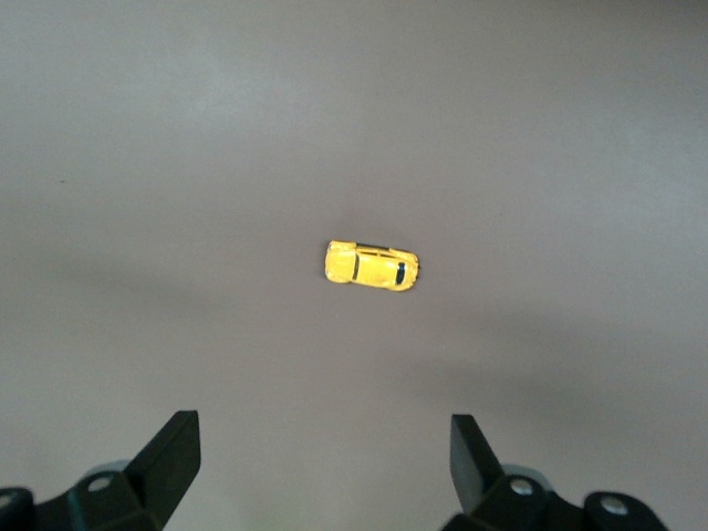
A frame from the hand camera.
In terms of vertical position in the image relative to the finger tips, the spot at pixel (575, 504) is further down.
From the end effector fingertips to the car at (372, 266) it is 313 mm.
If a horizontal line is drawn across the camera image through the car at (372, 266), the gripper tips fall below it.
